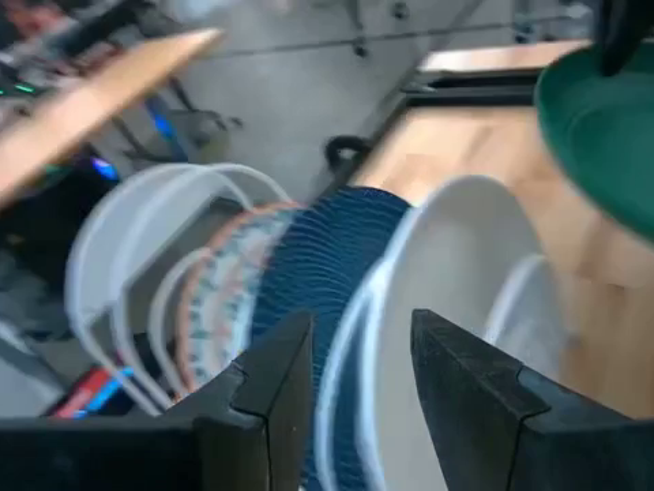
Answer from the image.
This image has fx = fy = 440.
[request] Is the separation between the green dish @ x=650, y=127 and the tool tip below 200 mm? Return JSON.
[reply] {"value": false}
